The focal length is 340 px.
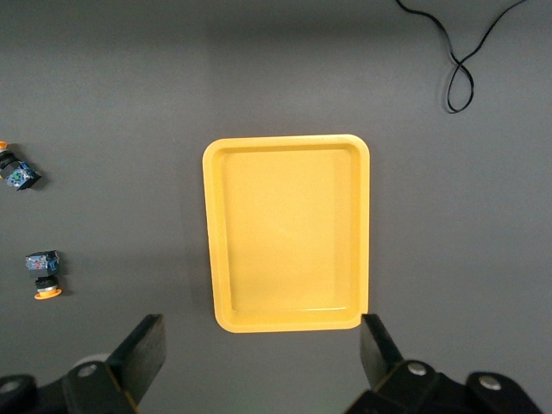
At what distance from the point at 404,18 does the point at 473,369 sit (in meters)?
0.630

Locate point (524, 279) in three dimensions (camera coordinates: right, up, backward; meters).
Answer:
(0.437, -0.127, -0.587)

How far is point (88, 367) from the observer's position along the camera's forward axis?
106mm

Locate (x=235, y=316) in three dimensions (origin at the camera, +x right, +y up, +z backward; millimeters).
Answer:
(-77, -193, -593)

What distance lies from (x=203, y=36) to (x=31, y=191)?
0.394 meters

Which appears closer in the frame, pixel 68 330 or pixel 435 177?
pixel 435 177

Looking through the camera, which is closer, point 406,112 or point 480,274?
point 406,112

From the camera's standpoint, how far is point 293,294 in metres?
0.595

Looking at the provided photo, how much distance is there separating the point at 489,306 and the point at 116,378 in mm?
664

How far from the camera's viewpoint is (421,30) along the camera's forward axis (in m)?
0.515

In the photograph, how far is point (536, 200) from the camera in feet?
1.841

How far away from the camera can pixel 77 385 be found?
9.7 cm

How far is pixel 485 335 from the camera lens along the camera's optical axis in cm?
60.6

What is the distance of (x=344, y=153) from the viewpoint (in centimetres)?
54.8

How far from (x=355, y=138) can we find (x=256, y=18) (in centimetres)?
24.2

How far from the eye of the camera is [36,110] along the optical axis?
0.546m

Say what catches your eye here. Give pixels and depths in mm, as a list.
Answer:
- yellow tray (286, 234): 574 mm
- yellow-capped switch (43, 274): 571 mm

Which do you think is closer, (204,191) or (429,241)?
(204,191)
